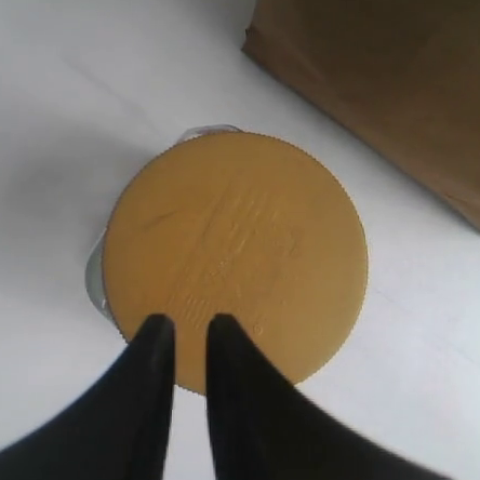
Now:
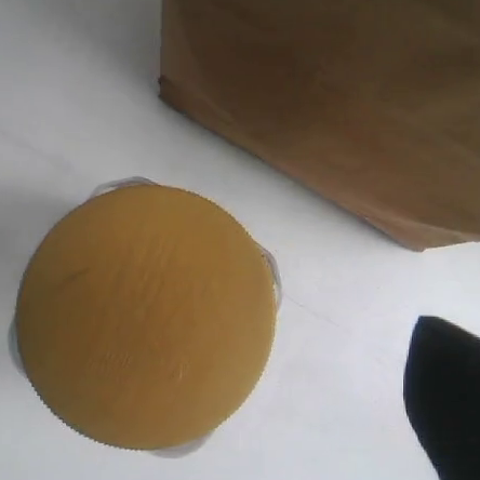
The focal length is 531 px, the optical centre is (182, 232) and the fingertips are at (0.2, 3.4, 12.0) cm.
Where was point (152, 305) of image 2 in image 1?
[240, 255]
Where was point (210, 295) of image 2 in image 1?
[300, 251]
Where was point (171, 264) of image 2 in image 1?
[264, 215]
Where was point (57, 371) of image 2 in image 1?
[138, 309]
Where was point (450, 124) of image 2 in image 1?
out of view
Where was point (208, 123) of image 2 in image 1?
[291, 82]
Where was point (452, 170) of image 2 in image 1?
out of view
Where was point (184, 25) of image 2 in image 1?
out of view
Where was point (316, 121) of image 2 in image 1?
[418, 87]
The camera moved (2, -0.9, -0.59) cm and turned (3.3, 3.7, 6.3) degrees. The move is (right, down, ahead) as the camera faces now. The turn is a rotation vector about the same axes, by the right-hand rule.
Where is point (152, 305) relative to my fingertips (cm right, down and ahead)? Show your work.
In image 1: (240, 255)
Lens distortion: small
Corrected for the turn = (240, 255) rotated by (-3.3, -3.7, -6.3) degrees = (210, 281)
Shift in x = 210 - 152 = 58 px
Pixels from centre = 210 - 182 = 28 px
Depth = (focal length · move right - pixels from centre · move ahead) / shift = (531 · 2 - 28 · (-0.59)) / 58 = (1062 - (-16.52)) / 58 = 1078.52 / 58 = 18.6 cm
Right of the camera = (x - centre x) · depth / focal length = (152 - 182) · 18.6 / 531 = -1.1 cm
Down from the camera = (y - centre y) · depth / focal length = (305 - 232) · 18.6 / 531 = 2.6 cm
Offset = (right, down, depth) - fingertips = (-1.1, 2.6, 18.6) - (0.2, 3.4, 12.0) = (-1.3, -0.8, 6.6) cm
Between the fingers? no
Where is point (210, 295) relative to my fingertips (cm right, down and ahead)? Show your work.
In image 1: (300, 251)
Lens distortion: small
Corrected for the turn = (300, 251) rotated by (-3.3, -3.7, -6.3) degrees = (268, 270)
Shift in x = 268 - 210 = 58 px
Pixels from centre = 268 - 182 = 86 px
Depth = (focal length · move right - pixels from centre · move ahead) / shift = (531 · 2 - 86 · (-0.59)) / 58 = (1062 - (-50.74)) / 58 = 1112.74 / 58 = 19.2 cm
Right of the camera = (x - centre x) · depth / focal length = (210 - 182) · 19.2 / 531 = 1.0 cm
Down from the camera = (y - centre y) · depth / focal length = (295 - 232) · 19.2 / 531 = 2.3 cm
Offset = (right, down, depth) - fingertips = (1.0, 2.3, 19.2) - (0.2, 3.4, 12.0) = (0.8, -1.1, 7.2) cm
Between the fingers? no
